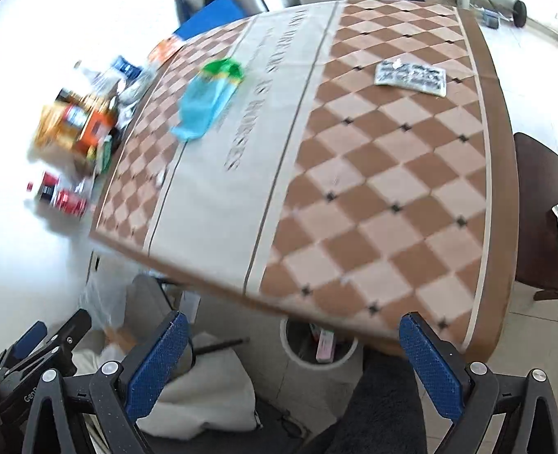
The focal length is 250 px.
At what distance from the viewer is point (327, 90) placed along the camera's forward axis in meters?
0.345

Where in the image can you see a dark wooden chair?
(536,212)

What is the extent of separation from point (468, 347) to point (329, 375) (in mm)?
837

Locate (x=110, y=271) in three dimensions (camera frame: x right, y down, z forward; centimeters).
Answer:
(-67.6, 16.7, 83.8)

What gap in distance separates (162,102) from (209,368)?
0.860 m

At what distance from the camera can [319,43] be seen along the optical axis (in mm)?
380

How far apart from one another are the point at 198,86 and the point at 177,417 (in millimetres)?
849

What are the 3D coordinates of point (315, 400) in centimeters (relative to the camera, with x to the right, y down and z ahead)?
(14.6, 72.5, 88.2)

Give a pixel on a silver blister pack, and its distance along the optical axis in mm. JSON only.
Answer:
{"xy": [411, 74], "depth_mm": 295}

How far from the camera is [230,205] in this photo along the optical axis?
14.35 inches

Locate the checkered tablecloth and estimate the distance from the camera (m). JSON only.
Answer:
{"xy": [377, 192], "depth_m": 0.284}

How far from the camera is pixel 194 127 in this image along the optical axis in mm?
430

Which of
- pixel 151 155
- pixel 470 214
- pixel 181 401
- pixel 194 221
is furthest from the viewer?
pixel 181 401

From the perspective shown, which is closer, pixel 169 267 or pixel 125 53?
pixel 169 267

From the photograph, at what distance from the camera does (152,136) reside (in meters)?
0.509

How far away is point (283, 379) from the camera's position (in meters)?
0.961

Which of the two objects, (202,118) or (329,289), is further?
(202,118)

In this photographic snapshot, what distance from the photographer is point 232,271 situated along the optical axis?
33.9 cm

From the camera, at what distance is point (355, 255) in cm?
27.9

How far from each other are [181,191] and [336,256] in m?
0.284

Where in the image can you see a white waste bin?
(319, 342)
